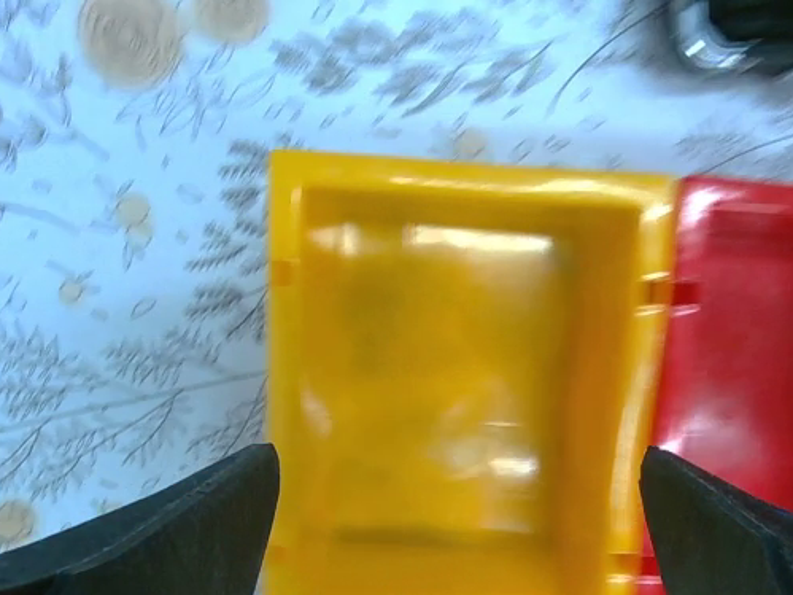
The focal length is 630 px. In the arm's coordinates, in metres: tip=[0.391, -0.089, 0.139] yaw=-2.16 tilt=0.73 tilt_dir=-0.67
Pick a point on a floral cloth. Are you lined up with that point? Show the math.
Floral cloth: pixel (126, 118)
Spot straight below the gripper: (443, 388)
Offset right in the picture ~ -0.125 m
Offset up in the picture ~ 0.109 m
Picture right, in the arm's axes = (cos(yaw), sin(yaw)) = (cos(-2.16), sin(-2.16)) = (-0.556, -0.831)
Picture up, in the arm's axes = (-sin(yaw), cos(yaw)) = (0.831, -0.556)
Move = offset right * picture right + offset up * picture up = -0.125 * (-0.556, -0.831) + 0.109 * (0.831, -0.556) = (0.160, 0.043) m
New position = tip + move = (0.391, -0.089) + (0.160, 0.043) = (0.551, -0.046) m
Distance to move = sqrt(0.160**2 + 0.043**2) = 0.166 m
Lined up (within 0.02 m)? 0.166 >= 0.02, so no
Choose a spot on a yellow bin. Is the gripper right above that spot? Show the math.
Yellow bin: pixel (469, 311)
Spot straight below the gripper: (443, 388)
Offset right in the picture ~ 0.011 m
Offset up in the picture ~ 0.032 m
Picture right, in the arm's axes = (cos(yaw), sin(yaw)) = (cos(-2.16), sin(-2.16)) = (-0.556, -0.831)
Picture up, in the arm's axes = (-sin(yaw), cos(yaw)) = (0.831, -0.556)
Move = offset right * picture right + offset up * picture up = 0.011 * (-0.556, -0.831) + 0.032 * (0.831, -0.556) = (0.020, -0.027) m
New position = tip + move = (0.391, -0.089) + (0.020, -0.027) = (0.411, -0.116) m
Distance to move = sqrt(0.020**2 + (-0.027)**2) = 0.034 m
Lined up (within 0.02 m)? 0.034 >= 0.02, so no
